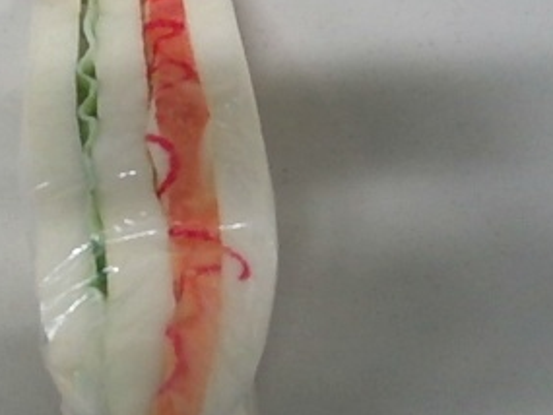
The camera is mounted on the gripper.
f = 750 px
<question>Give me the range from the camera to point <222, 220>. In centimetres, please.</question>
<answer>14.2 centimeters.</answer>
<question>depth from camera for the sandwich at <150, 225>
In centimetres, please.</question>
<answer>14.0 centimeters.</answer>
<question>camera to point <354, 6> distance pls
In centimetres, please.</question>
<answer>20.0 centimeters.</answer>
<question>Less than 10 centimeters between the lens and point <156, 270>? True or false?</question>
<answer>False.</answer>
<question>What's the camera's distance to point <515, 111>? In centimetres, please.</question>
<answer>21.3 centimeters.</answer>
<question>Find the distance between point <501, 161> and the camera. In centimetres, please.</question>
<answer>21.7 centimeters.</answer>
